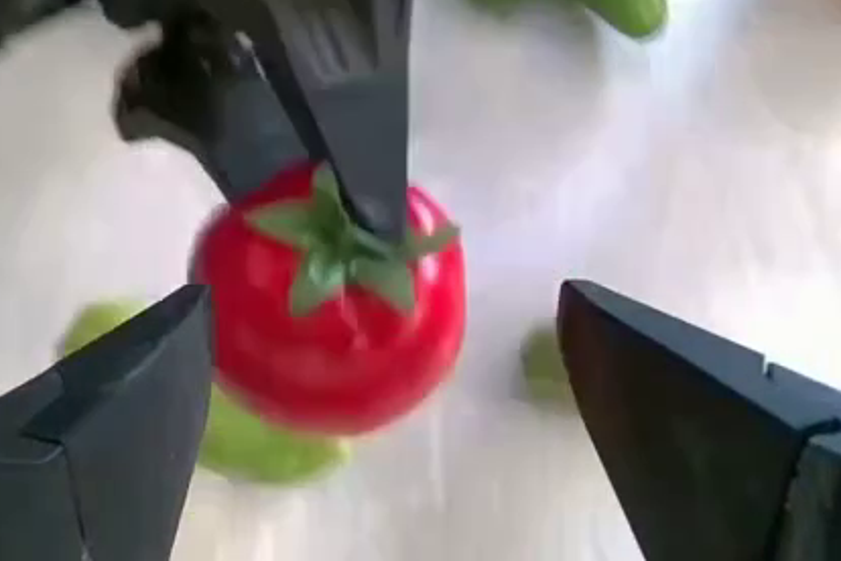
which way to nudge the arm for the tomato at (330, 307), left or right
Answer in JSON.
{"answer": "left"}

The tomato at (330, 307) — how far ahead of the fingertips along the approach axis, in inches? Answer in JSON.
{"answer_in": 1.2}

